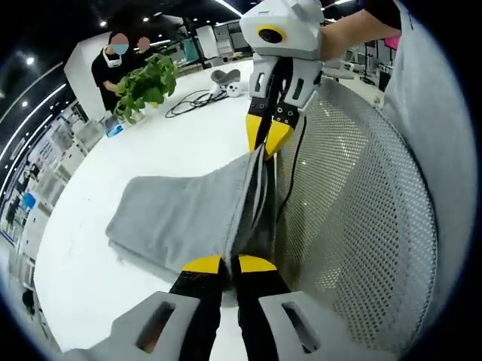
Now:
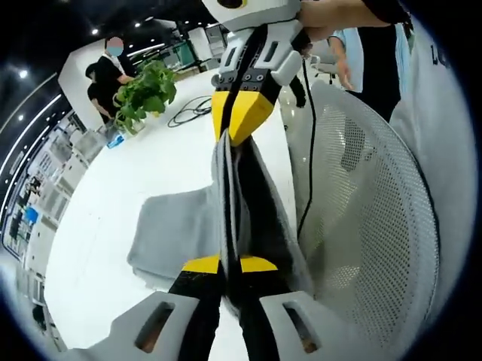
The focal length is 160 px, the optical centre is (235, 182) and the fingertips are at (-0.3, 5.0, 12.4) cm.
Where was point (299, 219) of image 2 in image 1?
[277, 211]
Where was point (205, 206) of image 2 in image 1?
[187, 192]
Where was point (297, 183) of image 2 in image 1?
[280, 178]
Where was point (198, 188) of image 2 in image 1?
[187, 175]
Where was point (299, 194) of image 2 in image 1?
[281, 188]
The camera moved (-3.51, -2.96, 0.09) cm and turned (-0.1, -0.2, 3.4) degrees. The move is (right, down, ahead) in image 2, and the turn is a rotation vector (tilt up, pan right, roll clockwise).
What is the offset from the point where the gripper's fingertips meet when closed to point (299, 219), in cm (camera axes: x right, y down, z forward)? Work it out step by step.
Same point in image 1: (277, 211)
Lens distortion: too large to triangulate
Estimated depth ≈ 25.1 cm
Right of the camera ≈ 10.8 cm
Down from the camera ≈ 6.3 cm
From the fingertips = (right, down, depth) - fingertips = (10.8, 6.3, 25.1) - (-0.3, 5.0, 12.4) = (11.1, 1.3, 12.7) cm
Between the fingers? no
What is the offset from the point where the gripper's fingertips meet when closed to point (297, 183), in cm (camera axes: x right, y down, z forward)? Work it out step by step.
Same point in image 1: (280, 178)
Lens distortion: too large to triangulate
Estimated depth ≈ 30.5 cm
Right of the camera ≈ 12.3 cm
Down from the camera ≈ 0.2 cm
From the fingertips = (right, down, depth) - fingertips = (12.3, 0.2, 30.5) - (-0.3, 5.0, 12.4) = (12.6, -4.8, 18.1) cm
Between the fingers? no
